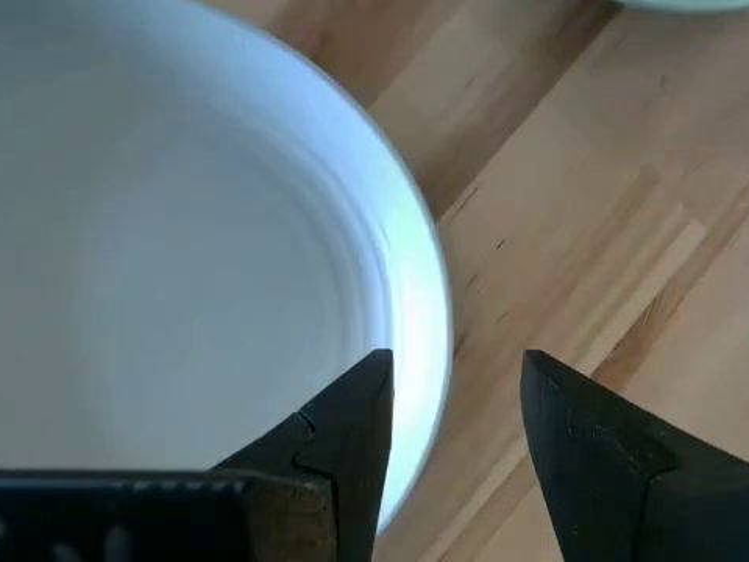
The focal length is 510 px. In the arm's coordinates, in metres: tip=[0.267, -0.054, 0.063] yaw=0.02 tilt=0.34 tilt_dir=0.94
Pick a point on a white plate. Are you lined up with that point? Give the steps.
White plate: pixel (150, 267)
Where the gripper would land: (412, 330)
Gap right in the picture ≈ -0.084 m
Gap up in the picture ≈ 0.021 m
Picture right, in the arm's axes = (cos(yaw), sin(yaw)) = (cos(0.02), sin(0.02)) = (1.000, 0.020)
Picture up, in the arm's axes = (-sin(yaw), cos(yaw)) = (-0.020, 1.000)
Move = gap right × picture right + gap up × picture up = -0.084 × (1.000, 0.020) + 0.021 × (-0.020, 1.000) = (-0.084, 0.019) m
Goal = tip + move = (0.267, -0.054) + (-0.084, 0.019) = (0.183, -0.035) m
Distance to move = √((-0.084)² + 0.019²) = 0.086 m
Lined up (within 0.02 m)? 0.086 ≥ 0.02, so no
